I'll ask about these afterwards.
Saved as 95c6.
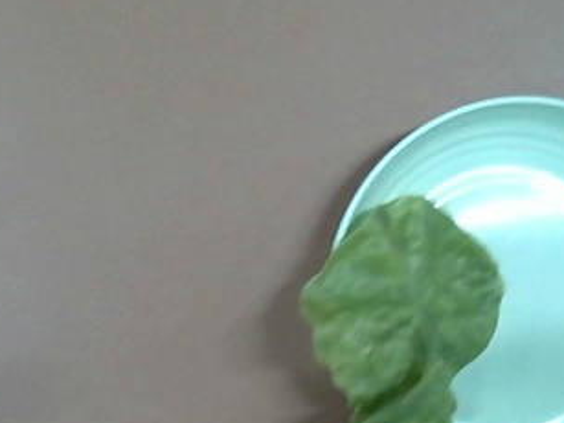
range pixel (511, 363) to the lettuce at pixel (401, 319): 0.078 m
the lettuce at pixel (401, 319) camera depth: 0.334 m
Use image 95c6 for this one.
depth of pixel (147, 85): 0.366 m
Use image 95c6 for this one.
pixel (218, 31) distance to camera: 0.371 m
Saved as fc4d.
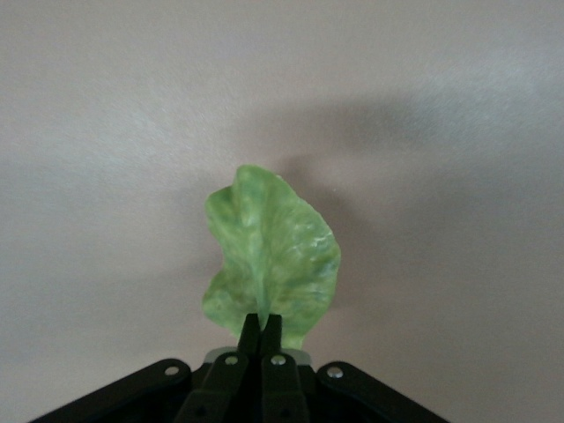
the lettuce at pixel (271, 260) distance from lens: 0.159 m
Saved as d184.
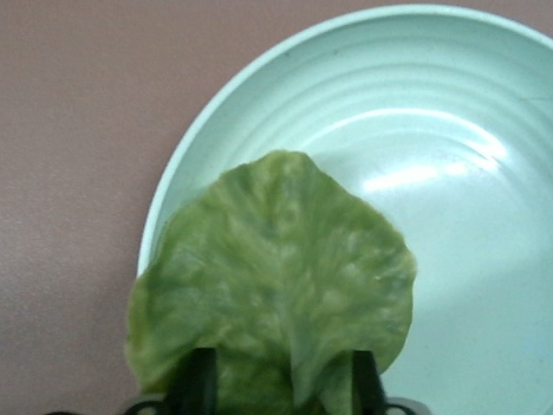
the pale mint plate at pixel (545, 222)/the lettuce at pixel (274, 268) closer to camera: the lettuce
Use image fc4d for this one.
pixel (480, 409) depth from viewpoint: 0.273 m
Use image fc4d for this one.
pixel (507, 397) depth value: 0.271 m
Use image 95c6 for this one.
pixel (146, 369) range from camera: 0.356 m
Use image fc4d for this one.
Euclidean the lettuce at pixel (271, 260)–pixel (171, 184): 0.107 m
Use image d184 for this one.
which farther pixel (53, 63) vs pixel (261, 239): pixel (53, 63)
